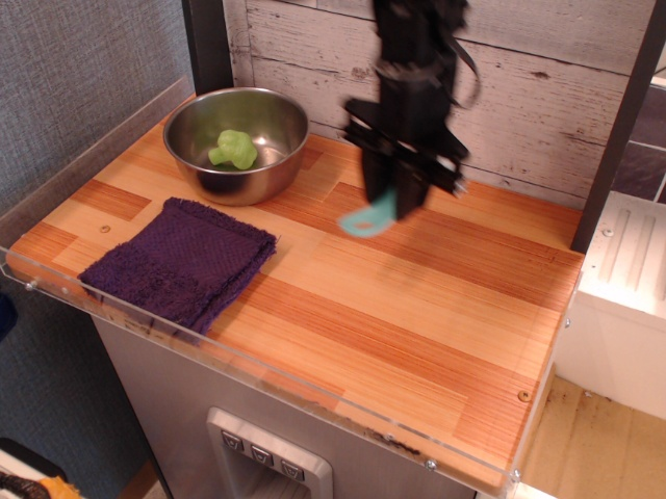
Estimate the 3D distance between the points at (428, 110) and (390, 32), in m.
0.059
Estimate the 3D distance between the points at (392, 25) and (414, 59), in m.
0.023
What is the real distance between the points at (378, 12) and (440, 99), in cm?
6.9
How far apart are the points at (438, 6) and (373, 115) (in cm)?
9.6
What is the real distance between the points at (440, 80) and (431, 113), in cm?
2.2
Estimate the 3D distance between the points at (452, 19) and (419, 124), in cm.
6.7
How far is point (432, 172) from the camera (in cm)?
40.6
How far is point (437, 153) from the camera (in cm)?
39.1
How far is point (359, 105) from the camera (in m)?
0.429
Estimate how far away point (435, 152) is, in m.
0.391
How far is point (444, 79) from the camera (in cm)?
39.5
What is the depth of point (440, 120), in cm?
41.5
